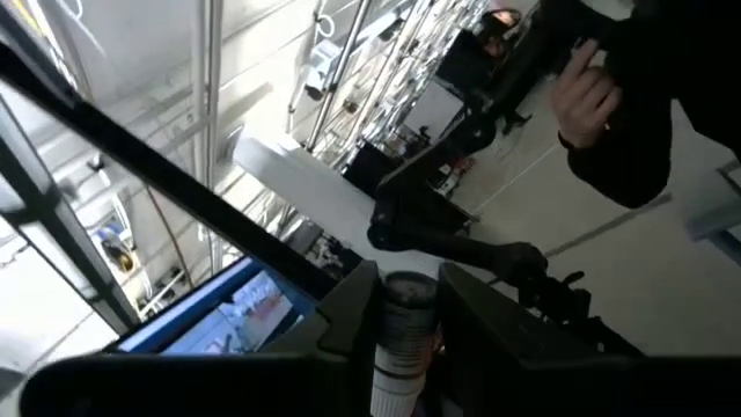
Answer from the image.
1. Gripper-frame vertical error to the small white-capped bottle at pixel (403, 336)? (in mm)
7 mm down
